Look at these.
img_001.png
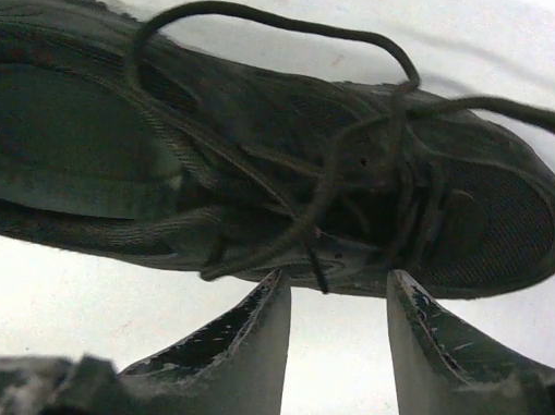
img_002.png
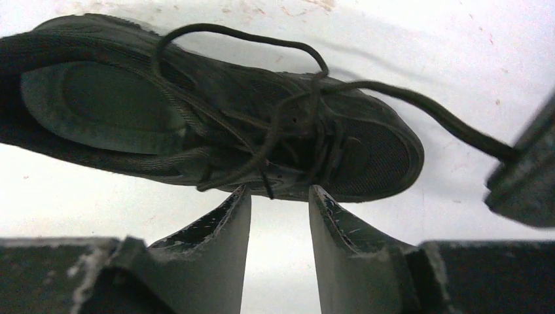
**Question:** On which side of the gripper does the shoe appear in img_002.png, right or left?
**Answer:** Left

